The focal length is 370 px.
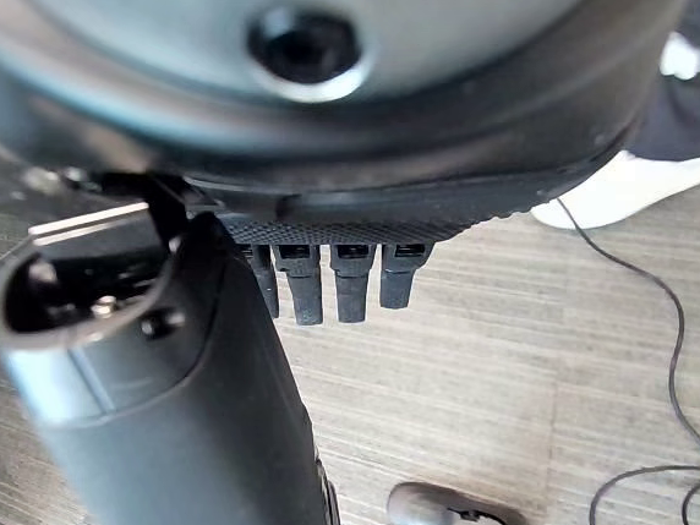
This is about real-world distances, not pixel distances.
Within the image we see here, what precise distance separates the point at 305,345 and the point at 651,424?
562 mm

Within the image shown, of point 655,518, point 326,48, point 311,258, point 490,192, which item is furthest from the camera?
point 655,518

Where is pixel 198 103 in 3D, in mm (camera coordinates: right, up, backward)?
(-19, 20, -46)

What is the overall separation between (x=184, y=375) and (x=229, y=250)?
2.3 centimetres

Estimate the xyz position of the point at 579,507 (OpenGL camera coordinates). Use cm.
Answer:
(34.0, -36.3, -54.1)

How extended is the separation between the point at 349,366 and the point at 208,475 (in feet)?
2.032

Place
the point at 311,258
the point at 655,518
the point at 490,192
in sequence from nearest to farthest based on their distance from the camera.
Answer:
the point at 490,192, the point at 311,258, the point at 655,518

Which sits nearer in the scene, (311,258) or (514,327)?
(311,258)

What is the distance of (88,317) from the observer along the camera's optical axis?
0.187 ft

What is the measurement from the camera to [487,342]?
2.042 feet

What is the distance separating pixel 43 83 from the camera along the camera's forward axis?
0.143 ft

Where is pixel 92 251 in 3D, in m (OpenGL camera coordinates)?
(-0.038, 0.002, -0.054)

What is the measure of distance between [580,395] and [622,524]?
0.183 meters

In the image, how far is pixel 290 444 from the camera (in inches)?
2.88

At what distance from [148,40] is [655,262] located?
2.560ft

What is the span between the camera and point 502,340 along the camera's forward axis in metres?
0.620

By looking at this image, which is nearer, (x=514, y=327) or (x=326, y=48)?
(x=326, y=48)

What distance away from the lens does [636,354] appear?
587mm

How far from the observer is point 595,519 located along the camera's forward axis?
21.12 inches

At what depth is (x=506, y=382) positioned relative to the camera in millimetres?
603

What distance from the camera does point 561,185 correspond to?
7.0cm

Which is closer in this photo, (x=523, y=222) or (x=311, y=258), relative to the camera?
(x=311, y=258)

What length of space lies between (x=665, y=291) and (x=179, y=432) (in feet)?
2.493
